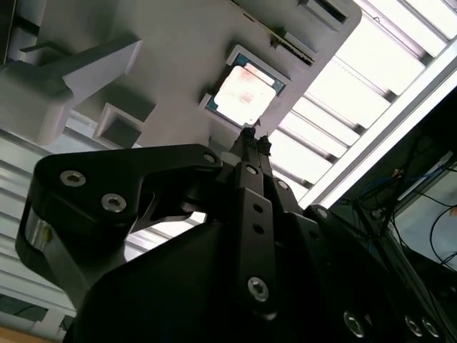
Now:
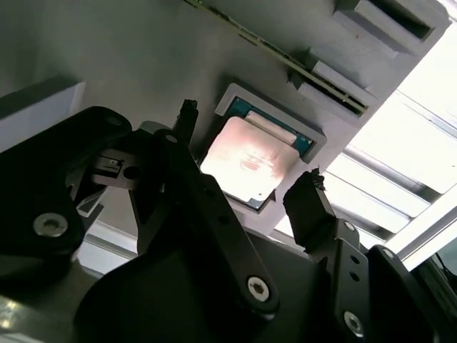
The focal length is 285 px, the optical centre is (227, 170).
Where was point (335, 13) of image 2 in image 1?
[298, 5]
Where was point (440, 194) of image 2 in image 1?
[366, 129]
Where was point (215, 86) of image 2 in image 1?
[226, 47]
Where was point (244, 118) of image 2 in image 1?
[243, 67]
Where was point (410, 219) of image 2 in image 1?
[348, 148]
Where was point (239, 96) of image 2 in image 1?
[241, 52]
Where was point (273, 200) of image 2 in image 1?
[259, 125]
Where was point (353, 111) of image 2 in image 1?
[307, 63]
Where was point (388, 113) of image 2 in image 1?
[331, 71]
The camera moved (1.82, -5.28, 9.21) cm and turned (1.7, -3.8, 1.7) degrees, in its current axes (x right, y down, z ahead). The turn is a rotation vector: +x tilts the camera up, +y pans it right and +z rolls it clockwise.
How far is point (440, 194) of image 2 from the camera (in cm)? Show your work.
Same point in image 1: (366, 129)
Lens distortion: small
Without the rotation = (366, 129) rotated by (-1.7, 3.8, -1.7) degrees = (388, 132)
Disparity in y = 132 − 194 = -62 px
Pixels from centre = 132 − 170 = -38 px
Depth = (focal length × move down − pixels from centre × move ahead) / disparity = (285 × (-5.28) − (-38) × 9.21) / (-62) = (-1504.8 − (-349.98)) / (-62) = -1154.82 / (-62) = 18.6 cm
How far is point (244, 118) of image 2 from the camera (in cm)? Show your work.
Same point in image 1: (243, 67)
Lens distortion: small
Without the rotation = (243, 67) rotated by (-1.7, 3.8, -1.7) degrees = (259, 75)
Disparity in y = 75 − 118 = -43 px
Pixels from centre = 75 − 170 = -95 px
Depth = (focal length × move down − pixels from centre × move ahead) / disparity = (285 × (-5.28) − (-95) × 9.21) / (-43) = (-1504.8 − (-874.95)) / (-43) = -629.85 / (-43) = 14.6 cm
